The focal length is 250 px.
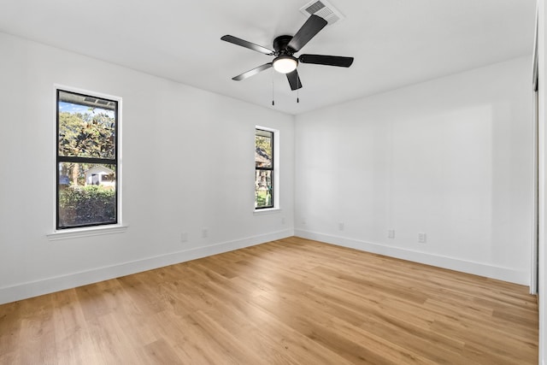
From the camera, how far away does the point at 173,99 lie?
3.59 metres

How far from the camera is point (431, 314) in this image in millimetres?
2223

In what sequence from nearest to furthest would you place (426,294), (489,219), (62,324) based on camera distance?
(62,324) → (426,294) → (489,219)

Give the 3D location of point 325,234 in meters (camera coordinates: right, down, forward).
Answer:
(1.00, 1.01, 4.83)

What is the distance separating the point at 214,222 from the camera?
405 cm

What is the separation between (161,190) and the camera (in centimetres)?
348

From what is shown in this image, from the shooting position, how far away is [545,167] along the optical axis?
3.81ft

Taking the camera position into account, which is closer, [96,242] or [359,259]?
[96,242]

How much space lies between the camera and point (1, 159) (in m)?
2.42

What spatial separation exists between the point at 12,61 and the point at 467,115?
520 cm

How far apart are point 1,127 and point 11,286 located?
1555 mm

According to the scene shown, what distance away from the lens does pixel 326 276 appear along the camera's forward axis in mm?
3127

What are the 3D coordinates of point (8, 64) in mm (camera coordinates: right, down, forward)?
(-2613, -1165, 2459)

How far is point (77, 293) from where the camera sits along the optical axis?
2641 mm

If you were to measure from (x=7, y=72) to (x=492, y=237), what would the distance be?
5.66 m

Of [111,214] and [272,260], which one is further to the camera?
[272,260]

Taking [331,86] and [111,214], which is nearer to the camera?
[111,214]

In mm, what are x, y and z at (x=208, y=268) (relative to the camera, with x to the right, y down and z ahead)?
(-877, 1173, 3383)

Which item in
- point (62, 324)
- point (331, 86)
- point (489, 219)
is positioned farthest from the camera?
point (331, 86)

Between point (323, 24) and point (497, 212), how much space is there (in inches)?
121

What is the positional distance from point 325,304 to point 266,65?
8.11 feet

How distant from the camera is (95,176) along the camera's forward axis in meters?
3.07

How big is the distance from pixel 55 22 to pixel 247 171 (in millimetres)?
3012
